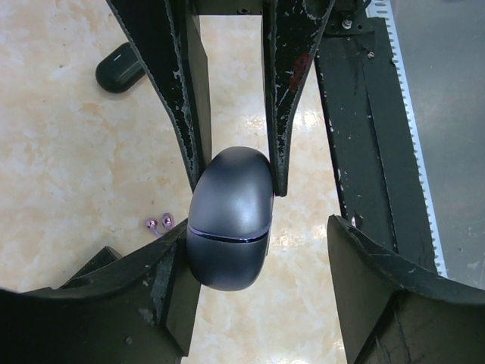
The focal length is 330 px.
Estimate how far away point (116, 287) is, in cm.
6.9
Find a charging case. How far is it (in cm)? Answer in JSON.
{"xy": [229, 216], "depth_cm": 10.1}
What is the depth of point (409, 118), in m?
0.45
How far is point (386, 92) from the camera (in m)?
0.45
